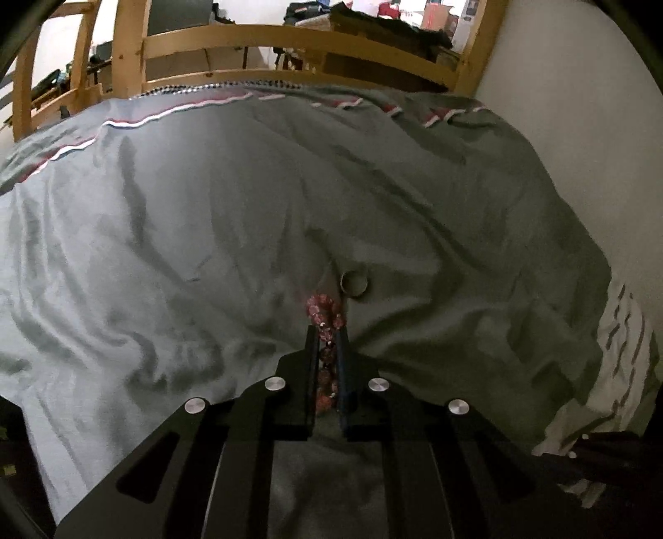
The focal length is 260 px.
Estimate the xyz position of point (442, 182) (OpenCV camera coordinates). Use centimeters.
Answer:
(12.6, -10.4, 25.3)

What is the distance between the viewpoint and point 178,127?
0.24 m

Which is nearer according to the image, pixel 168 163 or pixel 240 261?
pixel 240 261

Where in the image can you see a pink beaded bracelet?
[323,311]

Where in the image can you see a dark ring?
(353, 283)

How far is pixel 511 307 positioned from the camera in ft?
0.57

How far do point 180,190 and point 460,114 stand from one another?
50.5cm

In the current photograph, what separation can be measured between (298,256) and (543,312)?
0.754 feet

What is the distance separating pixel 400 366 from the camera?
145 millimetres

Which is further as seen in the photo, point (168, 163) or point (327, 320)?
point (168, 163)

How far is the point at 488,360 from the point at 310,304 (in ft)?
0.42

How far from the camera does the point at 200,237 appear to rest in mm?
159

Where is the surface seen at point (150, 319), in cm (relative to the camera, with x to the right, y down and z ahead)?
(-10.1, 2.4, 11.7)

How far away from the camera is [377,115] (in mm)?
316

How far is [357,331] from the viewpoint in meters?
0.16

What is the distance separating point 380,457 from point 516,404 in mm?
106

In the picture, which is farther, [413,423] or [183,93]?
[183,93]

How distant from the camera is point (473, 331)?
0.513ft

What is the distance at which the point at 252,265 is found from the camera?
0.16 meters
